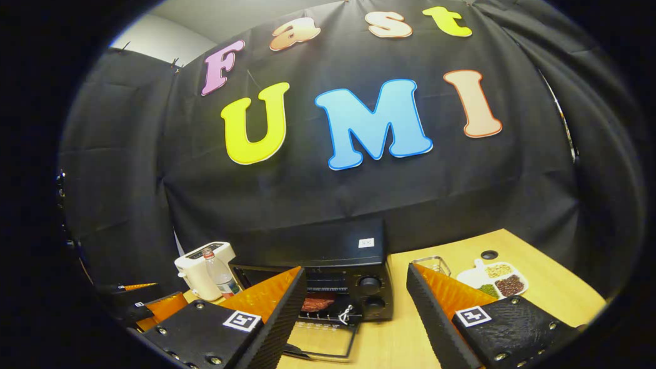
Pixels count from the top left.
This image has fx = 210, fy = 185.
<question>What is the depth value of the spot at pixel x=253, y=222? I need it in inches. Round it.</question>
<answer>30 inches</answer>
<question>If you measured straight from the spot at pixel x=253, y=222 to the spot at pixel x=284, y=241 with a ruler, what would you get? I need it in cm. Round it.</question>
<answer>35 centimetres</answer>
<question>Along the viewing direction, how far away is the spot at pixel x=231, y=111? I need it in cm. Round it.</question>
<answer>71 centimetres</answer>
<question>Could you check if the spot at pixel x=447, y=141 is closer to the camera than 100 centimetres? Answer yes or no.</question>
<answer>yes</answer>
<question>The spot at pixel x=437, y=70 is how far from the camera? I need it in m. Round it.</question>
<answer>0.51 metres</answer>
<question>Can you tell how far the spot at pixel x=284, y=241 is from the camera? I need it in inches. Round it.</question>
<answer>18 inches</answer>
